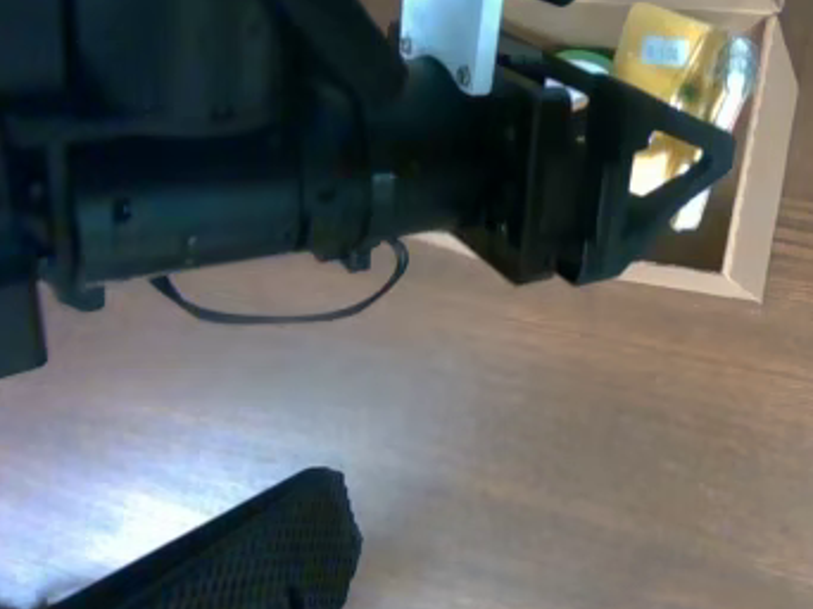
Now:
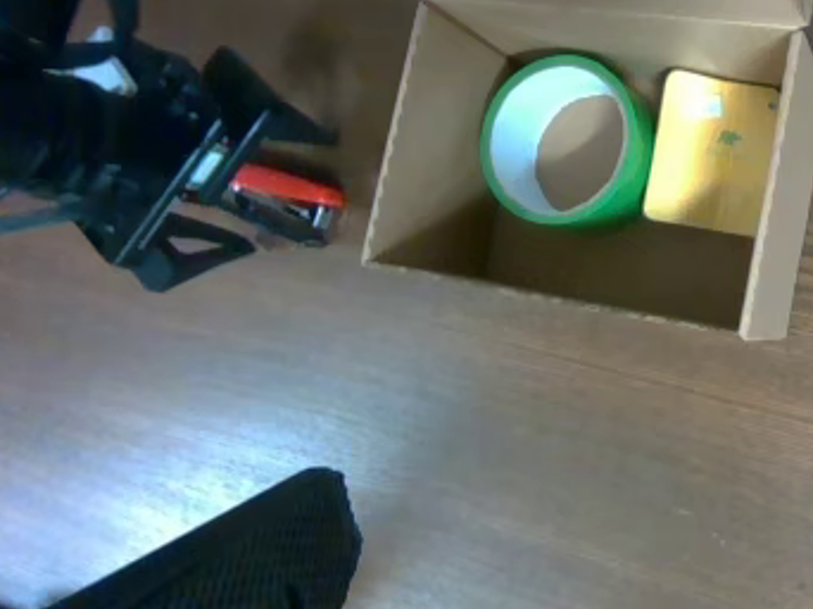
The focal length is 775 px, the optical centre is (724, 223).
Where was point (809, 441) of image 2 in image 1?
[788, 394]
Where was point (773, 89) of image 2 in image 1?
hidden
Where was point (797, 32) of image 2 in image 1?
[772, 16]
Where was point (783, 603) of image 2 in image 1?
[767, 547]
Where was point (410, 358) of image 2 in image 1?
[411, 335]
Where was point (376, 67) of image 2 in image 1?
hidden
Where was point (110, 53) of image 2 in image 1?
moved
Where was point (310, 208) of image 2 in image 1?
hidden
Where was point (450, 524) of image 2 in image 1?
[448, 491]
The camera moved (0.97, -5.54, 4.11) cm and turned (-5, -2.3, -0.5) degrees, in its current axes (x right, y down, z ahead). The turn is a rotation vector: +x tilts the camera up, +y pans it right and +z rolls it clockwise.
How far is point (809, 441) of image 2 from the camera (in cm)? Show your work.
In image 1: (788, 394)
Lens distortion: small
With the camera's turn undone = (788, 394) rotated by (5, 2.3, 0.5) degrees = (817, 325)
Shift in y = 325 - 441 = -116 px
Pixels from centre = 325 - 223 = 102 px
Depth = (focal length × move down - pixels from centre × move ahead) / shift = (775 × (-5.54) - 102 × 4.11) / (-116) = (-4293.5 - 419.22) / (-116) = -4712.72 / (-116) = 40.6 cm
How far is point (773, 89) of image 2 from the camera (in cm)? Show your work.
In image 1: hidden, so can't triangulate
Depth ≈ 41.4 cm
